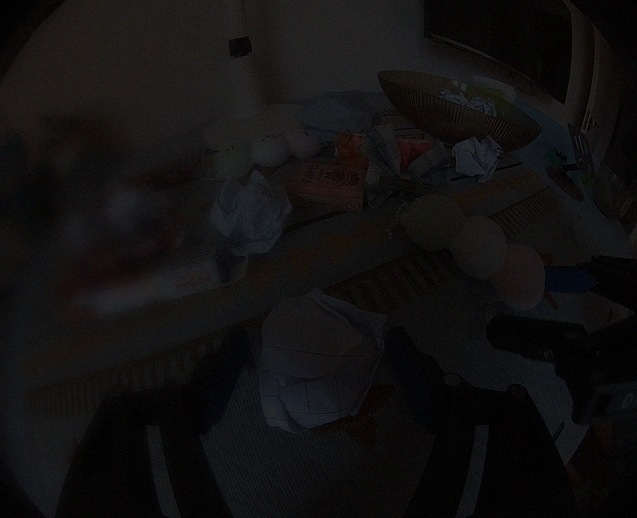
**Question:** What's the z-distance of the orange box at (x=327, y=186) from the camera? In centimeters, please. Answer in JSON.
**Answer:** {"estimate_cm": 17.4}

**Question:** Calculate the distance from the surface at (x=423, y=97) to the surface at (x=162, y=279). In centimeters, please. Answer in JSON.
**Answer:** {"estimate_cm": 30.2}

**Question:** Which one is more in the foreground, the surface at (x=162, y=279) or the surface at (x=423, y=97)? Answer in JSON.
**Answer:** {"estimate": "surface at (x=162, y=279)"}

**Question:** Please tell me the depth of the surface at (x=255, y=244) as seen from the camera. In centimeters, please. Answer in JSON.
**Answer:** {"estimate_cm": 14.8}

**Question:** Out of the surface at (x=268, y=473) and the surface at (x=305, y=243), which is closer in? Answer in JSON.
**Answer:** {"estimate": "surface at (x=268, y=473)"}

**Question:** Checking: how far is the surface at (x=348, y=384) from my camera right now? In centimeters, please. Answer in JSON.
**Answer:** {"estimate_cm": 8.9}

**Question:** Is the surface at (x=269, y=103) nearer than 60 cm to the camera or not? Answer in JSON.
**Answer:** {"estimate": true}

